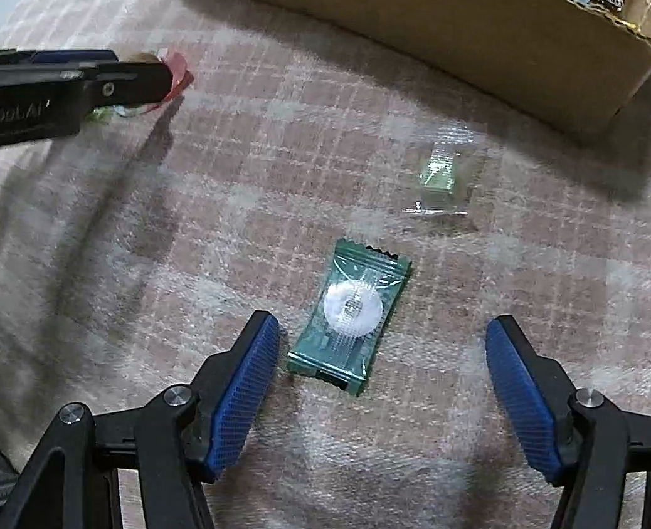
Could you check if the point at <544, 390> is closer to the camera than 0.2 m? Reply YES or NO.
=> YES
Estimate how far the point at <281, 293> lies from the point at <327, 359> in the physical scene.
=> about 0.028 m
Depth-wise, the point at <278, 435> or the point at <251, 143>: which comes first?
=> the point at <278, 435>
Judging from the image, how far is the point at <251, 143> from the point at <278, 435>?
=> about 0.110 m
Is the point at <215, 289> nearer the camera than the point at <574, 278>, or is it the reverse?
=> the point at <574, 278>
Measure the straight-line distance from the point at <574, 278> to the point at <215, 289>.
=> about 0.128 m
For this image, is the point at <281, 293> less than 0.3 m away from the camera? Reply YES or NO.
=> YES
Please tell me the depth of the point at <327, 359> as seen from the camera.
=> about 0.121 m
